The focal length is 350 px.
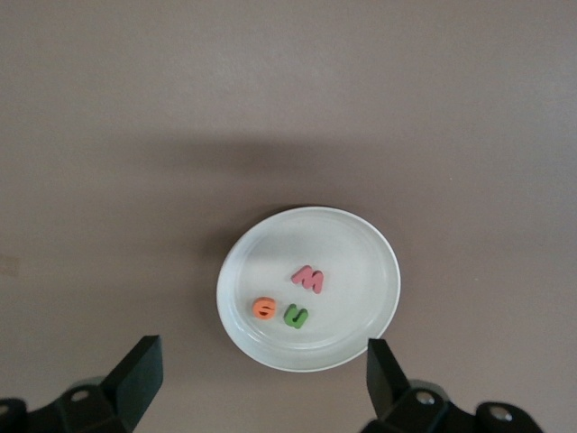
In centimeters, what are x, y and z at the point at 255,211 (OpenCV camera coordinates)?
(-3.7, -0.7, 36.9)

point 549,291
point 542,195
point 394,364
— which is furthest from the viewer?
point 549,291

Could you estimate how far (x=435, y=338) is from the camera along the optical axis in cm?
43.6

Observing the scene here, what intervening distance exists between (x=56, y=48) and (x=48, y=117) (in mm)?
62

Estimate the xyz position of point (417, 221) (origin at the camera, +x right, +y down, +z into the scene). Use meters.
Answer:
(0.142, 0.004, 0.389)

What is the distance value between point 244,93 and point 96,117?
142mm

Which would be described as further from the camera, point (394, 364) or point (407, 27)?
point (407, 27)

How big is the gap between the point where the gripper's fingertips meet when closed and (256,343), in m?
0.248

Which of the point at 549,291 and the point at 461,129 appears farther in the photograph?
the point at 549,291

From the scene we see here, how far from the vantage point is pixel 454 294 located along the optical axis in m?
0.420

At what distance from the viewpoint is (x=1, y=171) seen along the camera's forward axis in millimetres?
334

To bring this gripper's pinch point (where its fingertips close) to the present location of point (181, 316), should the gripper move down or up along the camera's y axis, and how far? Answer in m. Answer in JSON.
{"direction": "down", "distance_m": 0.052}

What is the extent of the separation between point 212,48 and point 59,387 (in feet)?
1.373

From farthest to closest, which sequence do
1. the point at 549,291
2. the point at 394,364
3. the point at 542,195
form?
the point at 549,291 > the point at 542,195 > the point at 394,364

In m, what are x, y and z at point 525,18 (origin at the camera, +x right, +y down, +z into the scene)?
(0.229, -0.195, 0.338)

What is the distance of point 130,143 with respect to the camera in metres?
0.338

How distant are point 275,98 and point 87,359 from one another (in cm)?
36.2

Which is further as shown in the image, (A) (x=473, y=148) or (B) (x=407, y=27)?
(A) (x=473, y=148)

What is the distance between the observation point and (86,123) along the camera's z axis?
32.9cm

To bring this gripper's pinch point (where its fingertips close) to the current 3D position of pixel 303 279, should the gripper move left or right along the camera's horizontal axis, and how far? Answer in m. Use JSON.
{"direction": "right", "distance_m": 0.025}

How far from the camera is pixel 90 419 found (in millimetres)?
95

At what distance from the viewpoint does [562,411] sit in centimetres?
48.9

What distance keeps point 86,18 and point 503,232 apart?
0.479m

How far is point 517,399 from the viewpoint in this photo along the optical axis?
476 millimetres

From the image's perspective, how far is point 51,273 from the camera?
0.368 m

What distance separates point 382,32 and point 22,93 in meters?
0.339

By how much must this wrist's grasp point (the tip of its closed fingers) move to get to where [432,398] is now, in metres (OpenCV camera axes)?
(0.053, -0.007, -0.062)
